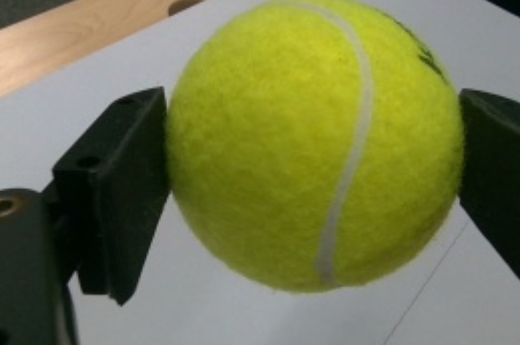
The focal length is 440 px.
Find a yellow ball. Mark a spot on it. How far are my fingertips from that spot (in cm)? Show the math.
Where the fingertips would meet: at (301, 137), depth: about 10.8 cm
Yellow ball: at (314, 143), depth: about 6.6 cm
Forward = object depth - fingertip depth = 6.6 - 10.8 = -4.2 cm
Right of the fingertips: about 0.0 cm
Down from the fingertips: about 0.3 cm
Total distance = sqrt(forward^2 + right^2 + down^2) = sqrt((-4.2)^2 + 0.0^2 + 0.3^2) = 4.2 cm
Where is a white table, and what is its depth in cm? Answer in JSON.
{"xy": [260, 337], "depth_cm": 23.1}
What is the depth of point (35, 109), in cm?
30.9
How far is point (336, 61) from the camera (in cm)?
6.8
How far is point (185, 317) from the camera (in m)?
0.233
